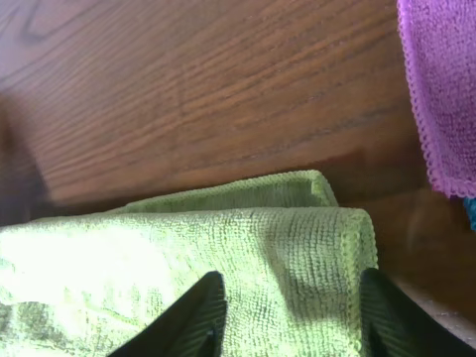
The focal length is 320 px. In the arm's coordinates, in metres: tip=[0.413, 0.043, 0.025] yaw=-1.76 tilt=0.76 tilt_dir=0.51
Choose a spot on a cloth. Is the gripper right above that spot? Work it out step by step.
Cloth: at (92, 272)
Spot straight below the gripper: (298, 290)
Offset right in the image ~ -0.141 m
Offset up in the image ~ -0.009 m (as if seen from straight overhead; perspective puts the point's pixel above the landing spot)
Image right, in the arm's axes = (cos(yaw), sin(yaw)) = (cos(-1.76), sin(-1.76)) = (-0.188, -0.982)
Image up, in the arm's axes = (-sin(yaw), cos(yaw)) = (0.982, -0.188)
Move = offset right * image right + offset up * image up = -0.141 * (-0.188, -0.982) + (-0.009) * (0.982, -0.188) = (0.018, 0.140) m
Target = tip + move = (0.413, 0.043) + (0.018, 0.140) = (0.431, 0.183) m
Distance to move = sqrt(0.018**2 + 0.140**2) = 0.141 m
Lined up (within 0.02 m)? 0.141 >= 0.02, so no
